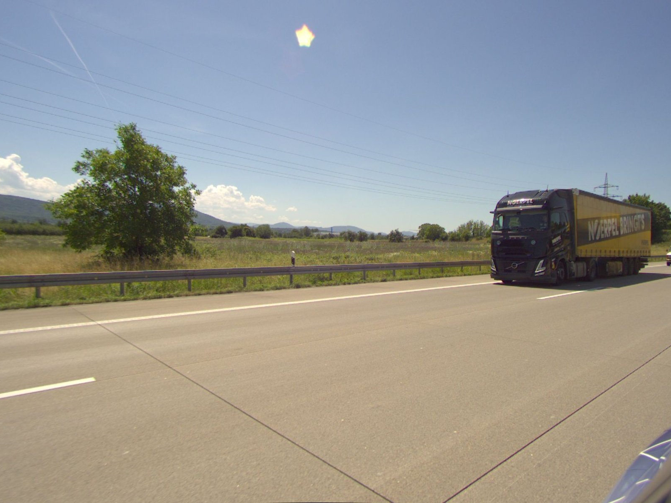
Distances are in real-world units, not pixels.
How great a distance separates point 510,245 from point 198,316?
1334 cm

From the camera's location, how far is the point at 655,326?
8.04 meters

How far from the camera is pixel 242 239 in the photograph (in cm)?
7679

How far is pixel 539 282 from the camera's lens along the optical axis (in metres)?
17.5

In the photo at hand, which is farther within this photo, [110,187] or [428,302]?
[110,187]

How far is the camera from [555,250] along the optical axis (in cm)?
1649

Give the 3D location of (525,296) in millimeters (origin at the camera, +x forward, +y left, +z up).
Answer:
(12642, -5644, -1280)

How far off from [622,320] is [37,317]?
1176cm

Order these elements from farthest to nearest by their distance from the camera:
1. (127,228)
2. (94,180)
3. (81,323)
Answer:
(94,180) → (127,228) → (81,323)

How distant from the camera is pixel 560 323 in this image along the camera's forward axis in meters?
8.18

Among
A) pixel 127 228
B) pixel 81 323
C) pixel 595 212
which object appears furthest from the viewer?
pixel 127 228

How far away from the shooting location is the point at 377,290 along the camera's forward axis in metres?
14.0

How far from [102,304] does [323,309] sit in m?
5.57

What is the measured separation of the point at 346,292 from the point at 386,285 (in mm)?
2977

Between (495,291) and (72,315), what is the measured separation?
12.1 meters

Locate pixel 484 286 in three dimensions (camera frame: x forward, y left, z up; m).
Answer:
(15.57, -5.47, -1.25)

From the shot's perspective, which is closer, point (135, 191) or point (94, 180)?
point (135, 191)

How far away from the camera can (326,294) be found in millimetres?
12839

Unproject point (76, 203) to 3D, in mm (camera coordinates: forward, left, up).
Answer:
(22425, 14325, 2569)

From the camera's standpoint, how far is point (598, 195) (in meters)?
19.8

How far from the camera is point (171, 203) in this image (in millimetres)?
26248

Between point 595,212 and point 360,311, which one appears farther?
point 595,212

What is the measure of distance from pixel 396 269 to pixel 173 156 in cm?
1504
